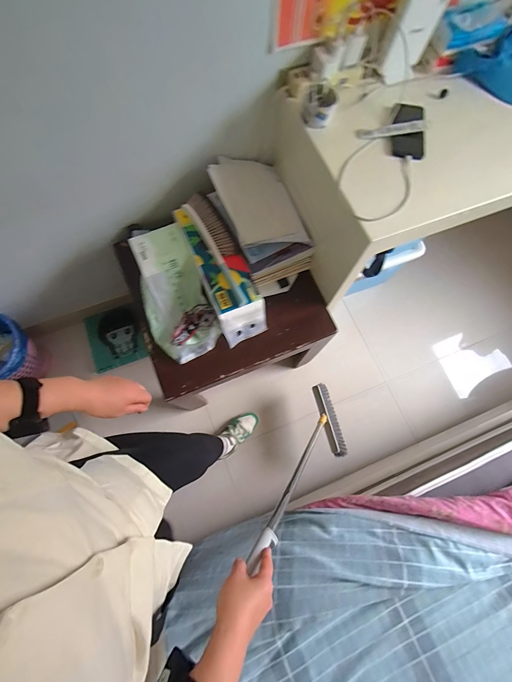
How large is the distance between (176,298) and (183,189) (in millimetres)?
333

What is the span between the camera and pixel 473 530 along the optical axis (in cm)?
70.0

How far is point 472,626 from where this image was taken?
686 millimetres

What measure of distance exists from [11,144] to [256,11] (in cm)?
53.1

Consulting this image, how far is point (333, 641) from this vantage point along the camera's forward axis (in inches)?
26.33

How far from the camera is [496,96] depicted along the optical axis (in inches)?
30.00

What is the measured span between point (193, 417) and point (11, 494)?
1.025m

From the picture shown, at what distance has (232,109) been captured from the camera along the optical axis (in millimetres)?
766

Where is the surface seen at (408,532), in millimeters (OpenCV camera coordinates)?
(363, 456, 710)

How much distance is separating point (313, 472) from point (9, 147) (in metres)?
1.206

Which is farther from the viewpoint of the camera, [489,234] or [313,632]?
[489,234]

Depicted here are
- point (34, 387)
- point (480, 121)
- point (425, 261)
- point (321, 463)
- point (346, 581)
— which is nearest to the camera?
point (34, 387)

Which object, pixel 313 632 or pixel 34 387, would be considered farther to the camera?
pixel 313 632

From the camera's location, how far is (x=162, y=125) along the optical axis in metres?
0.691

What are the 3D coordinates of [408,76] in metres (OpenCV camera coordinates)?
(0.373, -0.646, 0.730)

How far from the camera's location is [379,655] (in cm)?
66.2

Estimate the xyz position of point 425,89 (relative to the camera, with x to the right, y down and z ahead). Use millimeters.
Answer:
(419, -625, 741)

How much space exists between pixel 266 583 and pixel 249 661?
0.423m

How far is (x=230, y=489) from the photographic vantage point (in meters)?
1.104

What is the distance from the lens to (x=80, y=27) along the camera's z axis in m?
0.372

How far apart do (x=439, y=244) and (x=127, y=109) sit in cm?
149.0

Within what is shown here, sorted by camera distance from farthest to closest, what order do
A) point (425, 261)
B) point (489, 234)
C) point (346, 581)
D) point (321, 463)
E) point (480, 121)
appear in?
point (425, 261) > point (489, 234) > point (321, 463) > point (480, 121) > point (346, 581)
